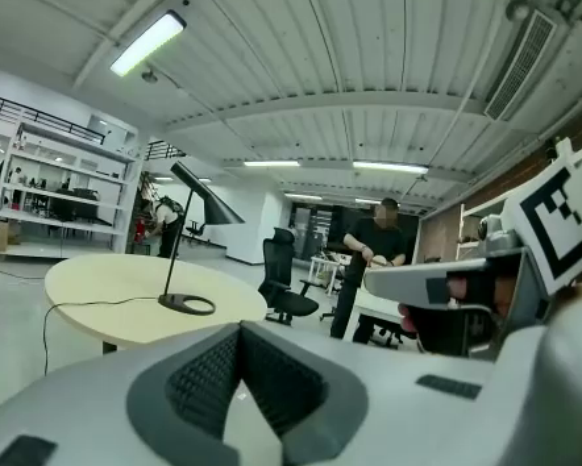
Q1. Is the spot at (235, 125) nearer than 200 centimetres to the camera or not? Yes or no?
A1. No

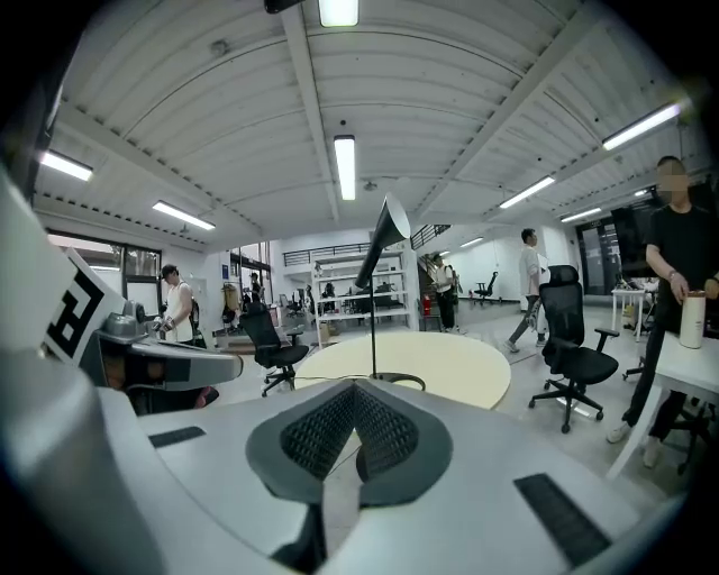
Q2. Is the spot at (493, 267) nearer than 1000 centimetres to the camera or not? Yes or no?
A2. Yes

